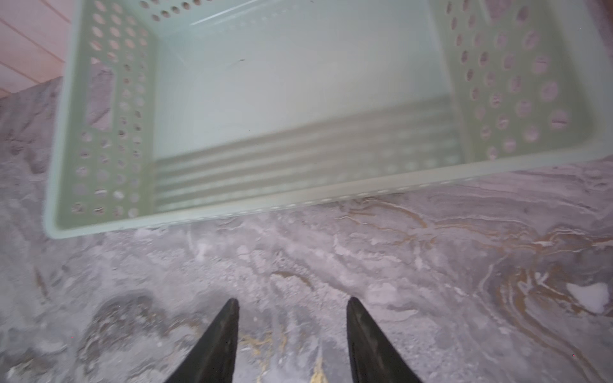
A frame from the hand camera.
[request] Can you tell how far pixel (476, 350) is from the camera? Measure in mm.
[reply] Approximately 151mm.
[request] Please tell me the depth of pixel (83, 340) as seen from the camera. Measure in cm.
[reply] Approximately 23.2cm.
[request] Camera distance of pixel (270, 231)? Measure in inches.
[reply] Approximately 8.0in.
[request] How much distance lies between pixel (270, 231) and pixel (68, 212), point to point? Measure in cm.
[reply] Approximately 15.9cm.
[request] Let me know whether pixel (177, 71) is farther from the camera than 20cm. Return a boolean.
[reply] True
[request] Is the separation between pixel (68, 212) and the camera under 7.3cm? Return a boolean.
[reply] False
